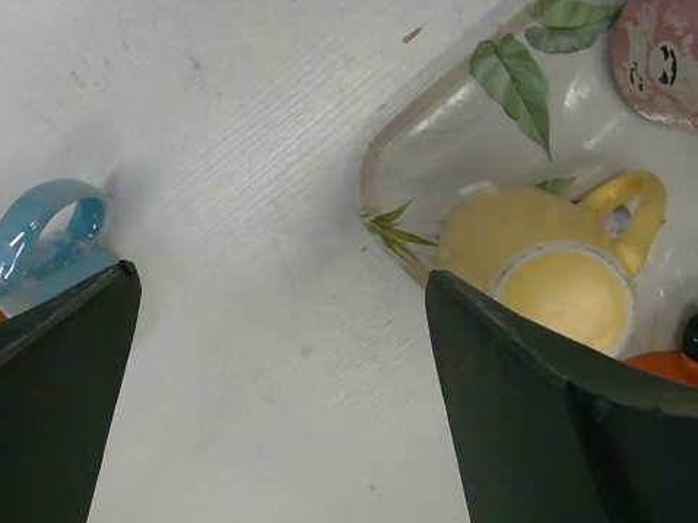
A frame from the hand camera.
**Question:** which direction does the tray located at (449, 143) need to be dragged to reach the pink mug located at (691, 29), right or left?
**Answer:** Right

**Question:** Left or right: which way does the tray located at (449, 143) travel to reach the yellow handle located at (633, 246) in this shot?
**Answer:** Right

**Question:** Relative to the photo, should the tray located at (449, 143) be pushed down or up so it arrives at the pink mug located at (691, 29)?
**Answer:** Up

